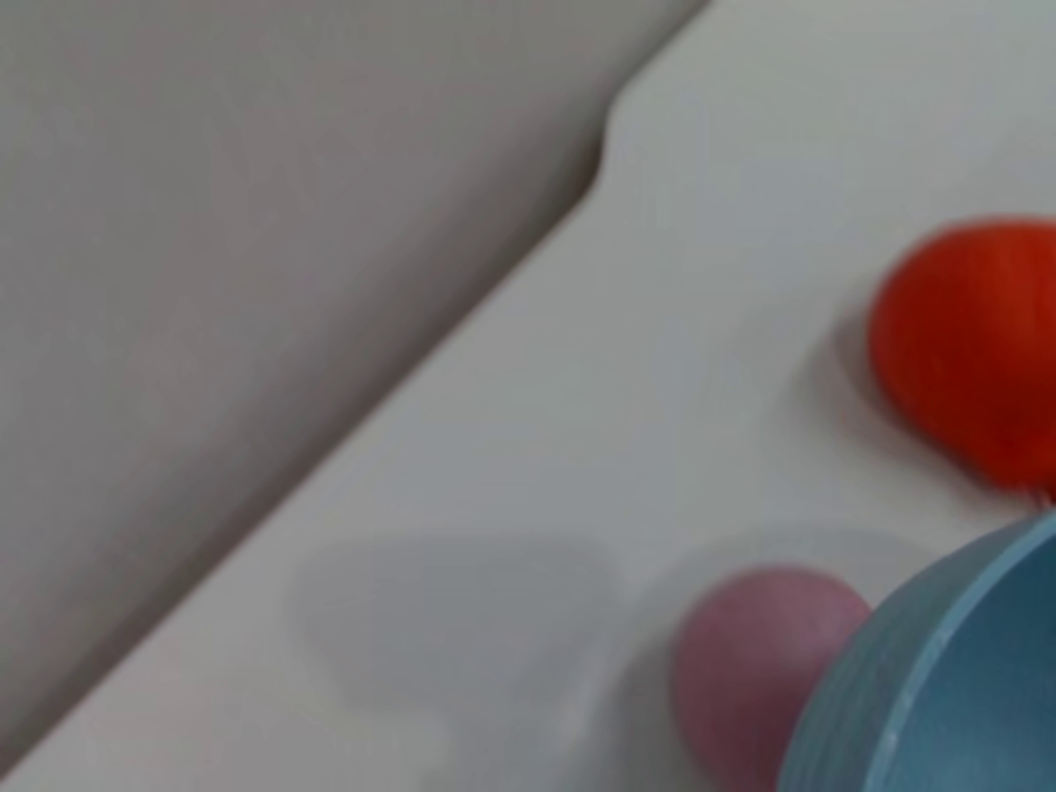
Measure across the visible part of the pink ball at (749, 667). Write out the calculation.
Physical size ≈ 6.1 cm
Endpoints: (700, 760), (801, 570)
Size in the image = sqrt((801 - 700)^2 + (760 - 570)^2) = 215 px
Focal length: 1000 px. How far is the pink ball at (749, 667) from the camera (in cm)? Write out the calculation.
Depth = focal length * physical size / size in the image = 1000 * 6.1 / 215 = 28.4 cm
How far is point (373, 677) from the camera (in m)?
0.32
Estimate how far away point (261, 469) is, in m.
0.38
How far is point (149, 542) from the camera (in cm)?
35.3
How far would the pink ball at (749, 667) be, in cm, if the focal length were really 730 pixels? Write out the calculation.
Depth = focal length * physical size / size in the image = 730 * 6.1 / 215 = 20.7 cm
